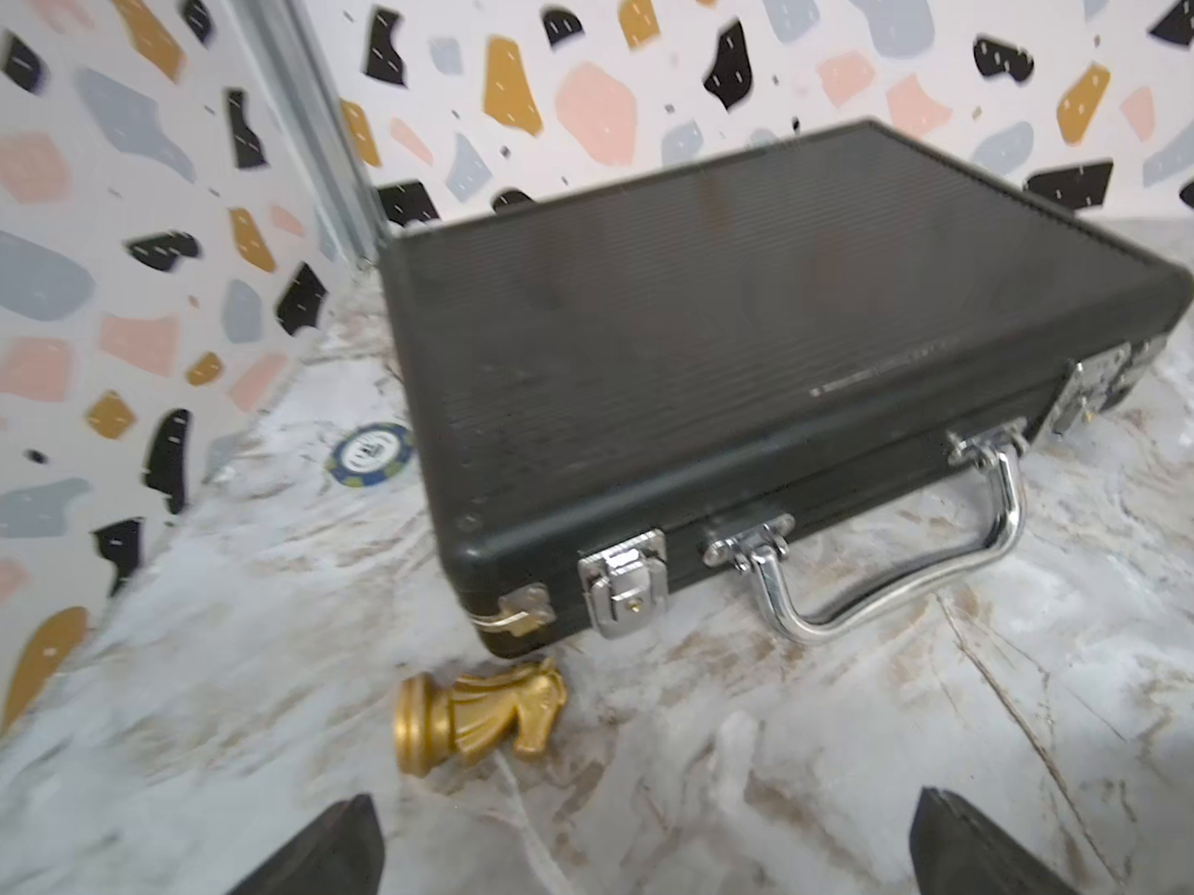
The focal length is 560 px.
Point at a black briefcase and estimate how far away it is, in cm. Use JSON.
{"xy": [709, 353], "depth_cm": 19.8}
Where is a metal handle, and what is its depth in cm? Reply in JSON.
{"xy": [758, 549], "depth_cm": 18.7}
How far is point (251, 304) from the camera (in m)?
0.368
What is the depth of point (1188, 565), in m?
0.208
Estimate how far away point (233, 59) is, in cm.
34.8
